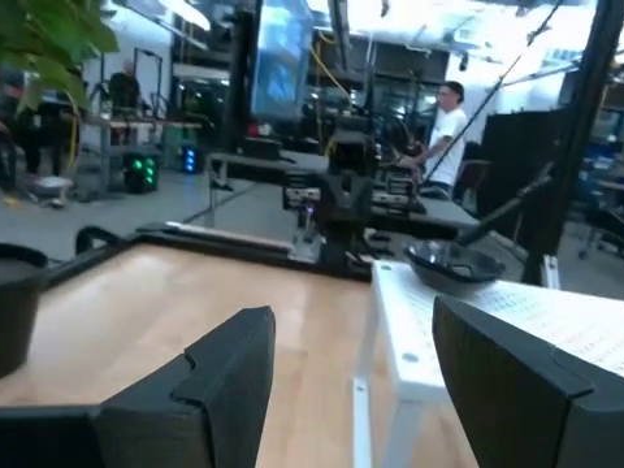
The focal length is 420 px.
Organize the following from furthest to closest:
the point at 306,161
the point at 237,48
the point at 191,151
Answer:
the point at 191,151 > the point at 306,161 > the point at 237,48

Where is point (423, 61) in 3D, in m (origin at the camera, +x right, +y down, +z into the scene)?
(1.215, -1.884, 4.611)

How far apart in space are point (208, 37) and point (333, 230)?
4.80m

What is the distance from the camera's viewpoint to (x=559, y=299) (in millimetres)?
394

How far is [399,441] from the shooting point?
228 millimetres

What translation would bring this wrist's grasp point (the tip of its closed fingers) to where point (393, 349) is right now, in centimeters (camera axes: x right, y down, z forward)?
(3.8, 4.8, 13.9)

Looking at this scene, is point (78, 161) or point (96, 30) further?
point (78, 161)

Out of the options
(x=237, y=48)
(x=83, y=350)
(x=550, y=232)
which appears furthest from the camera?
(x=237, y=48)

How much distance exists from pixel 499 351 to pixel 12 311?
400 mm

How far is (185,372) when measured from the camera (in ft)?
0.22

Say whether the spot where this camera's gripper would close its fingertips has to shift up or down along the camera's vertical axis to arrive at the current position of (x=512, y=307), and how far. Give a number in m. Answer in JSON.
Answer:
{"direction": "down", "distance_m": 0.042}

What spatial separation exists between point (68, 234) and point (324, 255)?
3.15m

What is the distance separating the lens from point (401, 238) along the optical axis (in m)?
1.14

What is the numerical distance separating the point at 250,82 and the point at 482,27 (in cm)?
425.2

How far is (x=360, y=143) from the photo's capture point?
1.924 ft

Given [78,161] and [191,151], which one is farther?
[191,151]

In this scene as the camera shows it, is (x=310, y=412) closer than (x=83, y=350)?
Yes

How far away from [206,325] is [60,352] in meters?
0.16

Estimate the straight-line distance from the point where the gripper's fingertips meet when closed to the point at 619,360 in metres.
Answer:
0.27

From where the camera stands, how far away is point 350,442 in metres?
0.36

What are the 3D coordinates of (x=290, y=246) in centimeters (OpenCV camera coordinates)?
(-4.4, 2.5, 86.0)

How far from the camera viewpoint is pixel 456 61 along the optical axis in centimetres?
456.4

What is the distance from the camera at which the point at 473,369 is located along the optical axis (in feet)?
0.27

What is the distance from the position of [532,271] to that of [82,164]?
486.7cm

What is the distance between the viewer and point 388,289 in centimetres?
34.6

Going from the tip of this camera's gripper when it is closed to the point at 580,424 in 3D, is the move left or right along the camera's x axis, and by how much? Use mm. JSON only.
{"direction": "right", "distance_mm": 26}

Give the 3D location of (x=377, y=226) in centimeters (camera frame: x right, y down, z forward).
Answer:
(18.1, -2.0, 116.9)
